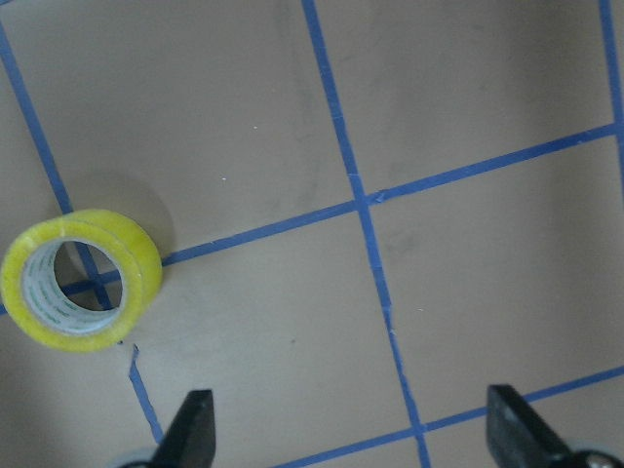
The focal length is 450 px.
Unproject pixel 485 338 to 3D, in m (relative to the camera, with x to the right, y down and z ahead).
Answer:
(0.162, 0.104, 0.436)

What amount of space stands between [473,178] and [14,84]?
0.393 meters

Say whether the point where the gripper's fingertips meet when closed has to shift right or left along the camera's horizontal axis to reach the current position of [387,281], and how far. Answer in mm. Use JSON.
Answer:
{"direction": "right", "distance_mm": 54}

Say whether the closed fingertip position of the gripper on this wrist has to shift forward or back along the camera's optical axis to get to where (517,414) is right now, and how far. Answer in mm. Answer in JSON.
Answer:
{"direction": "back", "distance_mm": 35}

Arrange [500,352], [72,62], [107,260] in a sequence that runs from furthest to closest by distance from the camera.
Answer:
1. [500,352]
2. [107,260]
3. [72,62]

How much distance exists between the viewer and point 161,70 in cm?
36.7

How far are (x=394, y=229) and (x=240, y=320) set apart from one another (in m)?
0.165

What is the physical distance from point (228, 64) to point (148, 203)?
136 mm

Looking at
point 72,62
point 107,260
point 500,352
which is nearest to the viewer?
point 72,62

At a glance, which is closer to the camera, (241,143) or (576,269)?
(241,143)

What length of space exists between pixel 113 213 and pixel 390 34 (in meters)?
0.277

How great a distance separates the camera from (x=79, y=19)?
1.164 ft

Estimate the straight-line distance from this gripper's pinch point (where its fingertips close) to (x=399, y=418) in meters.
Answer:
0.324

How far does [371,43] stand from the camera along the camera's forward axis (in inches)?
14.62

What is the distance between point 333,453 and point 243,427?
9.6 cm

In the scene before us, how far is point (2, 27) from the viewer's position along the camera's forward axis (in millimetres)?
353

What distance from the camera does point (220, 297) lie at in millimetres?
412

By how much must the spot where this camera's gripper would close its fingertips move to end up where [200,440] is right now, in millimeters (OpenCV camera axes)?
(-44, -1, -33)

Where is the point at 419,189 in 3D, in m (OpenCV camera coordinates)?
(0.091, -0.037, 0.401)

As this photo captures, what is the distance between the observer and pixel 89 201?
38.8cm

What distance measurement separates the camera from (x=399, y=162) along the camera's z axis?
0.394 m

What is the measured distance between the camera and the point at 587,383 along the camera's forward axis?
45.3 cm

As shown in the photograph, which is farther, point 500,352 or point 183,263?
point 500,352

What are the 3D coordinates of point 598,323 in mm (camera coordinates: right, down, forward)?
(275, 90, 439)

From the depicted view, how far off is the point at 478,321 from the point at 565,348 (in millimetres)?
97

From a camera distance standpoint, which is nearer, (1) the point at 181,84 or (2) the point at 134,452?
(1) the point at 181,84

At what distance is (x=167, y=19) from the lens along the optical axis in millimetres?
359
